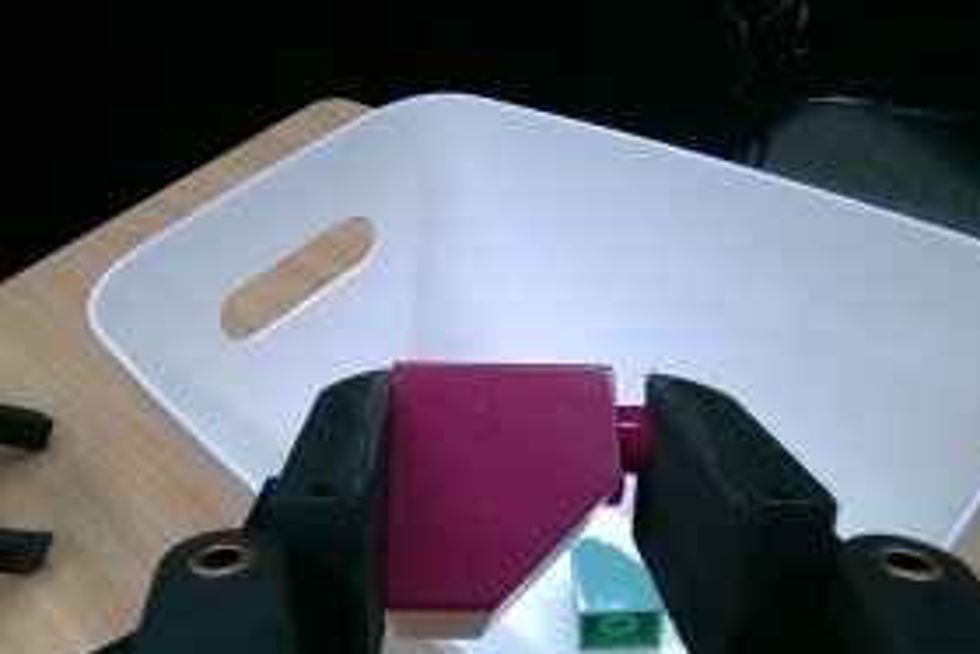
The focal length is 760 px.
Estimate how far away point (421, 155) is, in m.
0.336
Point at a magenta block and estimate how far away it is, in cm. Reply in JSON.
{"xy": [488, 494], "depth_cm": 9.6}
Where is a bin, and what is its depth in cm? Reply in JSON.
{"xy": [768, 309], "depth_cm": 26.8}
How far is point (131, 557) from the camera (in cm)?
36.8
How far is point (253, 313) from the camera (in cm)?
48.7
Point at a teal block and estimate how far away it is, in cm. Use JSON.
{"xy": [614, 603], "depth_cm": 27.6}
